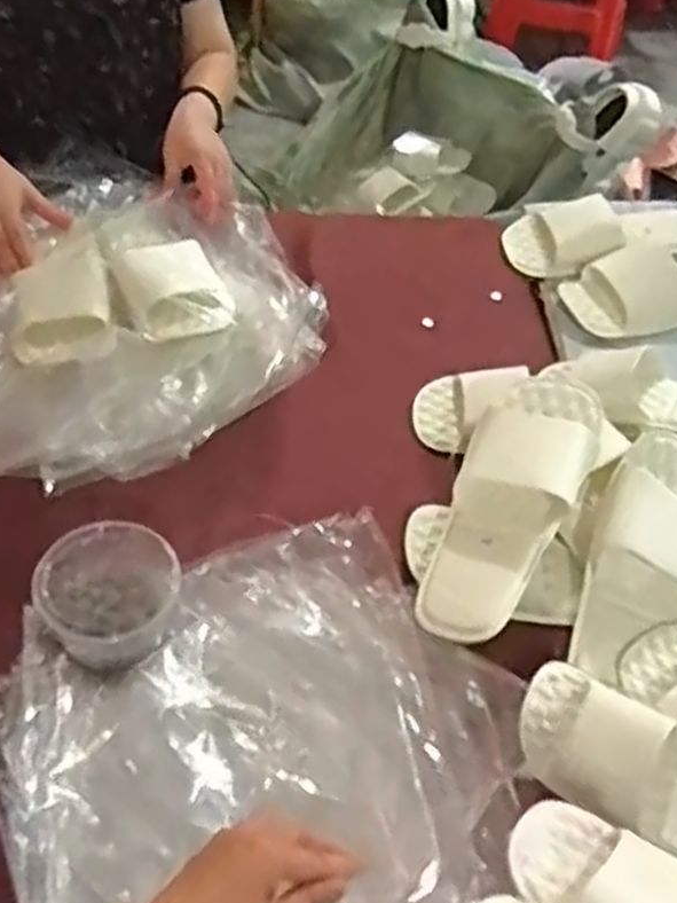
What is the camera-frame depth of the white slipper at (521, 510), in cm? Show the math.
Edge pixels: (562, 379), (446, 640)
Real size parallel to the image plane ≈ 25.5 cm
Size in the image = √((562 - 446)² + (640 - 379)²) = 286 px
Focal length ≈ 900 px
Distance = focal length · real size / size in the image = 900 · 25.5 / 286 = 80.2 cm
